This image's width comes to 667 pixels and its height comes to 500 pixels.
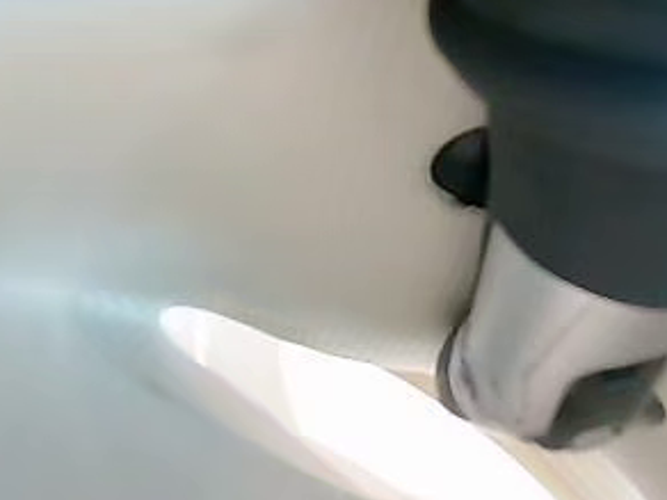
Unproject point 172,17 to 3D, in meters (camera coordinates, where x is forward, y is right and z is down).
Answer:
(0.088, -0.021, -0.031)

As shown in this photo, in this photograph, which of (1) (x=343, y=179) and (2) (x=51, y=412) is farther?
(2) (x=51, y=412)

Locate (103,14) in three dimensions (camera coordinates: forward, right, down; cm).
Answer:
(9.0, -3.1, -3.2)

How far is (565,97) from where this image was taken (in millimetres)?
63

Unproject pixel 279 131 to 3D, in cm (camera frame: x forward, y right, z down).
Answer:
(8.3, -0.7, -1.5)

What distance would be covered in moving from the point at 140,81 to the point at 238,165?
18 millimetres

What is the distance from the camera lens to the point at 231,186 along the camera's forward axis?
8.9 centimetres

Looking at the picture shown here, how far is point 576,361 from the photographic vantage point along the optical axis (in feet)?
0.26

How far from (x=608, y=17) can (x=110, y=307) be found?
0.09 meters

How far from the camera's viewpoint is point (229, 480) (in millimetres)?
158

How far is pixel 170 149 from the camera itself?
0.09m

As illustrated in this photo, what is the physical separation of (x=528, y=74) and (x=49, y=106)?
0.06 meters

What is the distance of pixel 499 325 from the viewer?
84 millimetres

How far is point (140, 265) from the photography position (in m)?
0.10

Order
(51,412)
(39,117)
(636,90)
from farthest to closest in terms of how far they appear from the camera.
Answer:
(51,412), (39,117), (636,90)

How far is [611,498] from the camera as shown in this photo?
0.15m

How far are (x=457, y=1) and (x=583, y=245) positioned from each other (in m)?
0.03

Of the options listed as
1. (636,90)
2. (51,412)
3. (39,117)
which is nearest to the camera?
(636,90)

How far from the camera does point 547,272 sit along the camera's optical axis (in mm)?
73

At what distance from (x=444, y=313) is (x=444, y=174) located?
0.03 m

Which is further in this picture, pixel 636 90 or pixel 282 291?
pixel 282 291

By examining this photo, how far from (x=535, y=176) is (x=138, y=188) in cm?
5.1

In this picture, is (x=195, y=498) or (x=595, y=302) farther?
(x=195, y=498)
